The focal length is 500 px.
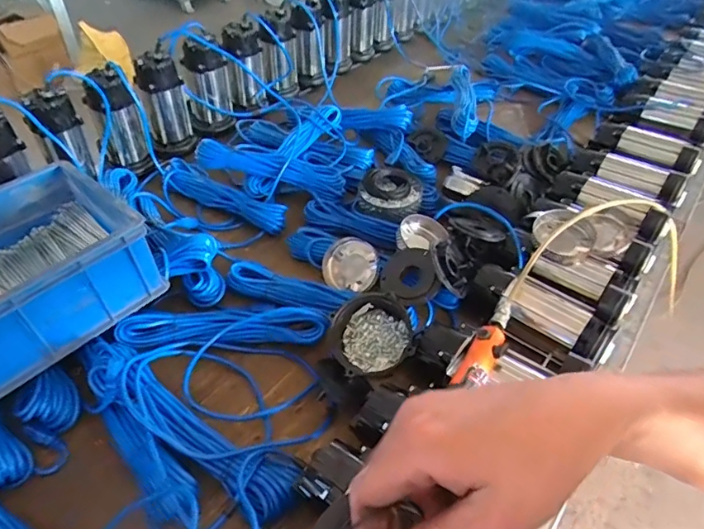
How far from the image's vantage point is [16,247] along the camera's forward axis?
883 mm

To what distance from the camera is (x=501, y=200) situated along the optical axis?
1041mm

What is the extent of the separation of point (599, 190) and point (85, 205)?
1.036 metres

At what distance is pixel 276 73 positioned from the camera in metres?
1.472

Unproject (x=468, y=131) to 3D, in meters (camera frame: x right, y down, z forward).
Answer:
(0.297, -0.341, 1.272)

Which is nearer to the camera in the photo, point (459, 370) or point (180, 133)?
point (459, 370)

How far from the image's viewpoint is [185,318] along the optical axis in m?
0.828

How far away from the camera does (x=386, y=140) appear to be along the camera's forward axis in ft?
4.189

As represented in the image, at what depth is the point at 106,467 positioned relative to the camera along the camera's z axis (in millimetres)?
733

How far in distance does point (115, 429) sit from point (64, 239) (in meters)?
0.385

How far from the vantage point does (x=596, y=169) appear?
44.02 inches

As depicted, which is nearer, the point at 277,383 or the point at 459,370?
the point at 459,370

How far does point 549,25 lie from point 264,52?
119.2 centimetres

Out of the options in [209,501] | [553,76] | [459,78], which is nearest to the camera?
[209,501]

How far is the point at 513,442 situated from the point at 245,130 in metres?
1.226

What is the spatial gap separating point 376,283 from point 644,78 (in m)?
1.212

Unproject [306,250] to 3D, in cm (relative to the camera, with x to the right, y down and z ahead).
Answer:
(-9.0, -2.8, 97.1)

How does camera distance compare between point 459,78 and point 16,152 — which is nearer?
point 16,152

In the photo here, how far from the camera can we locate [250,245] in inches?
41.02

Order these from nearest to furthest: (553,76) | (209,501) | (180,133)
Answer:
(209,501), (180,133), (553,76)

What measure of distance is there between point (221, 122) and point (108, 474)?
92.7 centimetres

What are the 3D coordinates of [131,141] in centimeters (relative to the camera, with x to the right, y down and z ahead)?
(-52.1, -29.0, 117.5)

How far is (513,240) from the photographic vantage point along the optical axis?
92.6 centimetres
